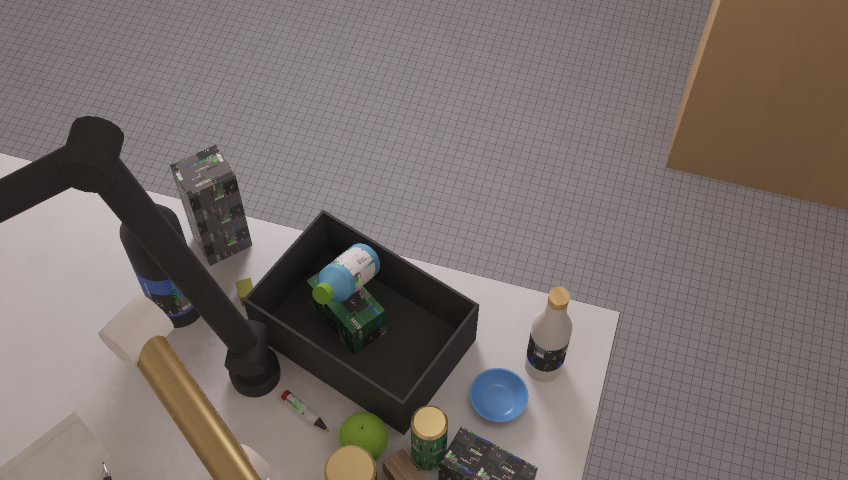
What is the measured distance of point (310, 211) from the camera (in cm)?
280.4

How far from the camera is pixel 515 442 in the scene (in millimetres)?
1710

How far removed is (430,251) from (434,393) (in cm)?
102.2

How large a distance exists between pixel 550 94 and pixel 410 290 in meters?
1.341

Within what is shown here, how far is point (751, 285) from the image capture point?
2700mm

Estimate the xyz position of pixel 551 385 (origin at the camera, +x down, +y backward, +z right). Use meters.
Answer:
(0.229, -1.759, 0.201)

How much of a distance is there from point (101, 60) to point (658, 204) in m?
1.548

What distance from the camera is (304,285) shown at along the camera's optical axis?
184.7cm

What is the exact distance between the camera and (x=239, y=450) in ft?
4.282

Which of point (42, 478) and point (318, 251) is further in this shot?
point (318, 251)

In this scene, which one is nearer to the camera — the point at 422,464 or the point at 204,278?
the point at 204,278

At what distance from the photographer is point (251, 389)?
171.8 centimetres

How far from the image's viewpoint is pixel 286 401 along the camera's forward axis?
173.1 cm

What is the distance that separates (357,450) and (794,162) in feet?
5.196

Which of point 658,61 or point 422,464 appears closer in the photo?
point 422,464

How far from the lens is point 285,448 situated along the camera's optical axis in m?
1.703

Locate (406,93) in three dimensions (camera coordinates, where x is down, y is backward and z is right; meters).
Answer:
(-0.394, -3.002, -0.047)
